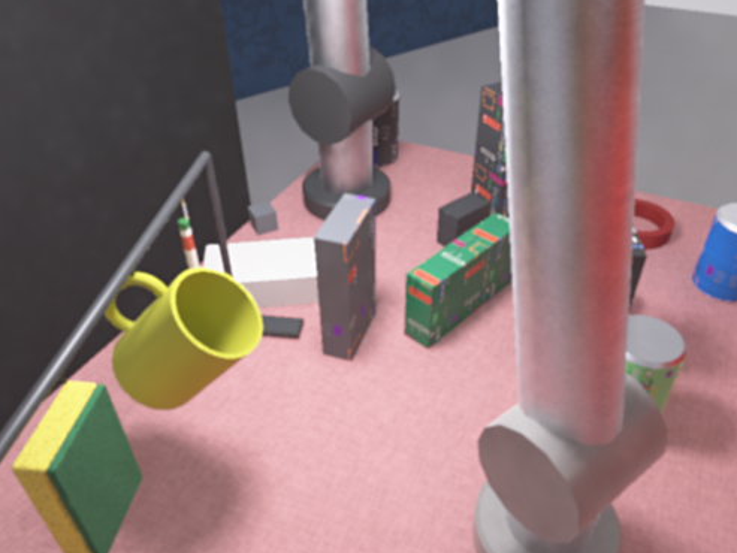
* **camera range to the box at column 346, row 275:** 66 centimeters
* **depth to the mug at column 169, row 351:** 50 centimeters
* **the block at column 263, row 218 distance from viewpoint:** 93 centimeters
